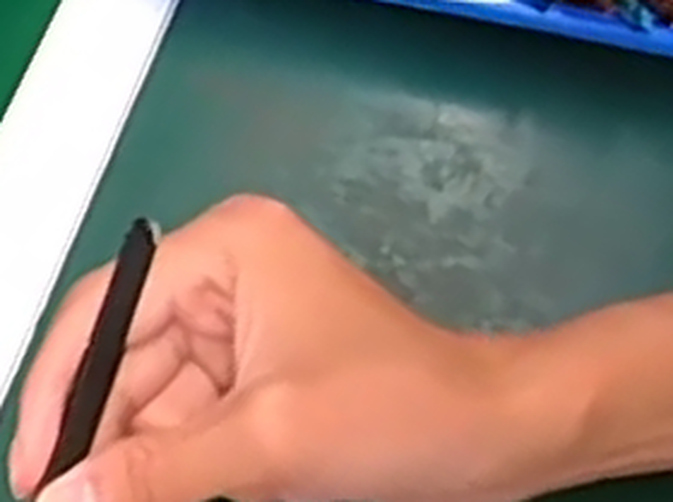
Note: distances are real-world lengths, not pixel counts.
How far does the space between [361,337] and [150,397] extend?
0.061 m

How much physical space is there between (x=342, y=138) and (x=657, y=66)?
0.378ft

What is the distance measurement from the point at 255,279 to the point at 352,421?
0.044 m

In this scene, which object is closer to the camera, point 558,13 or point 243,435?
point 243,435

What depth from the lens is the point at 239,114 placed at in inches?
19.57

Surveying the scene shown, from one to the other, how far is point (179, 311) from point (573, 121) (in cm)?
20.0

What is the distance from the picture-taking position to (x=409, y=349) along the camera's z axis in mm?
360

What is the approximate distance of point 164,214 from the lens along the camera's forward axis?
0.473 meters

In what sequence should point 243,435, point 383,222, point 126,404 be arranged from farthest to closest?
point 383,222 → point 126,404 → point 243,435

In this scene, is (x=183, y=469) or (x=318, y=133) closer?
(x=183, y=469)

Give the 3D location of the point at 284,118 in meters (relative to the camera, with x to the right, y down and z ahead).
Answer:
(-0.019, -0.048, 0.501)

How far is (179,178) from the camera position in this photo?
0.480 meters

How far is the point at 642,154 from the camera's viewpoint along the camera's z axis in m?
0.503

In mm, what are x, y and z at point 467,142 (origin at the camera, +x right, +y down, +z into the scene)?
(47, -39, 499)

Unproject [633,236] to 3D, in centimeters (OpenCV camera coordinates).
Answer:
(10.4, -0.5, 49.3)

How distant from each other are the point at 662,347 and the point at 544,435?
0.150 ft

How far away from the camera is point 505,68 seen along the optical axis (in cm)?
50.3

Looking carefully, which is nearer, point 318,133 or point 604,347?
point 604,347

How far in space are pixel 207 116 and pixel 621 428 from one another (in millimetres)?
193

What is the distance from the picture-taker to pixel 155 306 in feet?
1.177

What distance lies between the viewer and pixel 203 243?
361 mm

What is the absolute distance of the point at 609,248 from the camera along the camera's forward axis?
490 mm

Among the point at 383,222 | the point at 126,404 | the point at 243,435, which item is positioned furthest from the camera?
the point at 383,222
